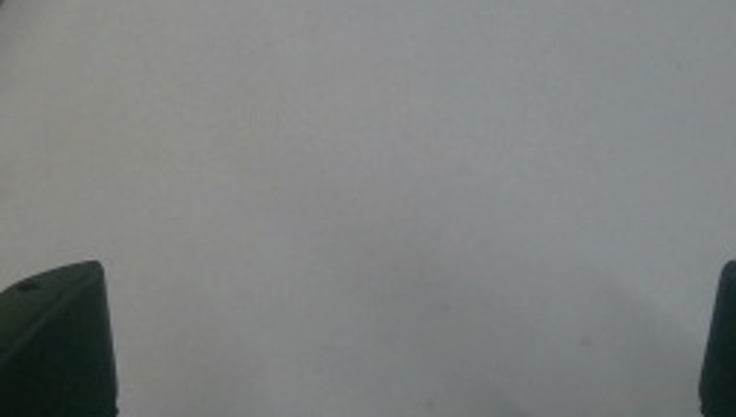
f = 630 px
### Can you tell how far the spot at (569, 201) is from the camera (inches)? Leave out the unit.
6.1

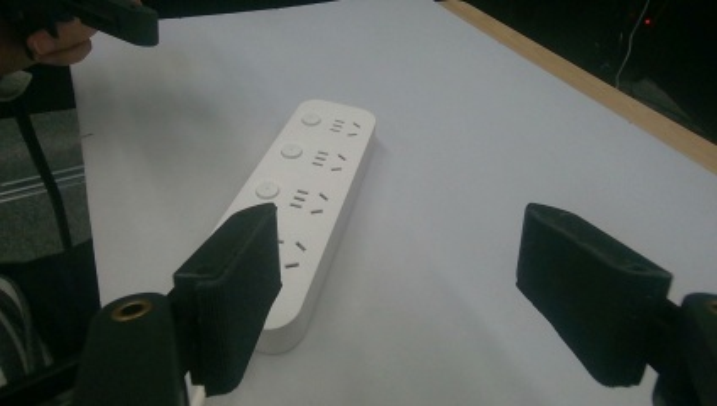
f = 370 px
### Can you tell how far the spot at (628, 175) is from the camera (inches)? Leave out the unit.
13.6

